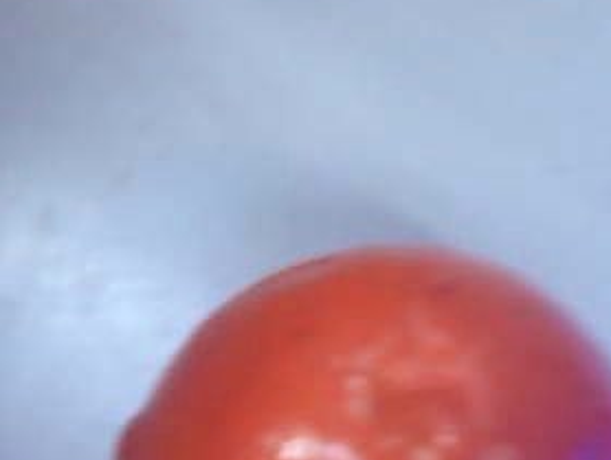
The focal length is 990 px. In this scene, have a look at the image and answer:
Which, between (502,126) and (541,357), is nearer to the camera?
(541,357)

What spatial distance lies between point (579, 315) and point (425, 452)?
0.266ft

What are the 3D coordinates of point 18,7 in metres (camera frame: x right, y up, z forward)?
(-0.060, 0.047, 0.229)

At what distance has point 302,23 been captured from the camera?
21.8cm

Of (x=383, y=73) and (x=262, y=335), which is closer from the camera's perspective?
(x=262, y=335)

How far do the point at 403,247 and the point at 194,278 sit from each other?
43 mm

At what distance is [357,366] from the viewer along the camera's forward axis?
12.9cm

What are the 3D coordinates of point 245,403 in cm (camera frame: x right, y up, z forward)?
(-0.8, -2.2, 13.0)

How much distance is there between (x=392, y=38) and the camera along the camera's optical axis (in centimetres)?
21.4

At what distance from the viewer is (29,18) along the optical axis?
0.228m

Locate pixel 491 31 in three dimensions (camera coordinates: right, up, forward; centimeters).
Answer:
(3.9, 4.2, 21.1)

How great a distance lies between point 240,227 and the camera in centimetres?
20.9

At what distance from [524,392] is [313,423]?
28mm

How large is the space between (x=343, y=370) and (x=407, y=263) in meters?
0.025

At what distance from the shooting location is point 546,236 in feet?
0.649

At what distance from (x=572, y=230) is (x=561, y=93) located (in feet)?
0.097

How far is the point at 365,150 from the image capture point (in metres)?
0.209

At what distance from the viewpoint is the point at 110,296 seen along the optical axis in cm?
21.0

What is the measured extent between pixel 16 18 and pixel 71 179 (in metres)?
0.039

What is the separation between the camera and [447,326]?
0.134m
